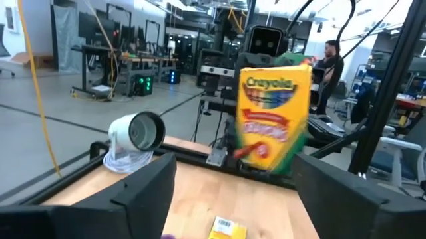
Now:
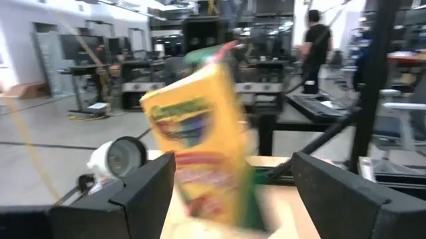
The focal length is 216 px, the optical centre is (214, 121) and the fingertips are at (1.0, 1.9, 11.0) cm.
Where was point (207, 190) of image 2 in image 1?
[263, 139]
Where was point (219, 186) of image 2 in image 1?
[274, 138]
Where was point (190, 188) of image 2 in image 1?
[249, 136]
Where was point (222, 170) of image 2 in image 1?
[282, 129]
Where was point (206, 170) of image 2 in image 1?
[269, 126]
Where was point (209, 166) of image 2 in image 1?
[272, 124]
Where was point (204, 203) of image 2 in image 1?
[257, 148]
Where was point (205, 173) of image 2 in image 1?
[267, 128]
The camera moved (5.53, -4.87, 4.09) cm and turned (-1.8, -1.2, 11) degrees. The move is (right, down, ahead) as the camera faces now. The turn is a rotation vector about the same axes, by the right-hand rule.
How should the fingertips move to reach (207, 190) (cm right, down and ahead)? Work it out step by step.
Match in image 1: (263, 139)
Lens distortion: small
Corrected for the turn = (263, 139) rotated by (1.8, 1.2, -11) degrees = (270, 122)
Shift in y = 122 - 190 = -68 px
Pixels from centre = 122 - 121 = 1 px
Depth = (focal length · move down - pixels from centre · move ahead) / shift = (216 · (-4.87) - 1 · 4.09) / (-68) = (-1051.92 - 4.09) / (-68) = -1056.01 / (-68) = 15.5 cm
Right of the camera = (x - centre x) · depth / focal length = (207 - 214) · 15.5 / 216 = -0.5 cm
Down from the camera = (y - centre y) · depth / focal length = (190 - 121) · 15.5 / 216 = 5.0 cm
Offset = (right, down, depth) - fingertips = (-0.5, 5.0, 15.5) - (1.0, 1.9, 11.0) = (-1.5, 3.1, 4.5) cm
Between the fingers? no
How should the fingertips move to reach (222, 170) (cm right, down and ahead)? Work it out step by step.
Match in image 1: (282, 129)
Lens distortion: small
Corrected for the turn = (282, 129) rotated by (1.8, 1.2, -11) degrees = (287, 109)
Shift in x = 287 - 222 = 65 px
Pixels from centre = 287 - 214 = 73 px
Depth = (focal length · move right - pixels from centre · move ahead) / shift = (216 · 5.53 - 73 · 4.09) / 65 = (1194.48 - 298.57) / 65 = 895.91 / 65 = 13.8 cm
Right of the camera = (x - centre x) · depth / focal length = (222 - 214) · 13.8 / 216 = 0.5 cm
Down from the camera = (y - centre y) · depth / focal length = (170 - 121) · 13.8 / 216 = 3.1 cm
Offset = (right, down, depth) - fingertips = (0.5, 3.1, 13.8) - (1.0, 1.9, 11.0) = (-0.5, 1.2, 2.8) cm
Between the fingers? no
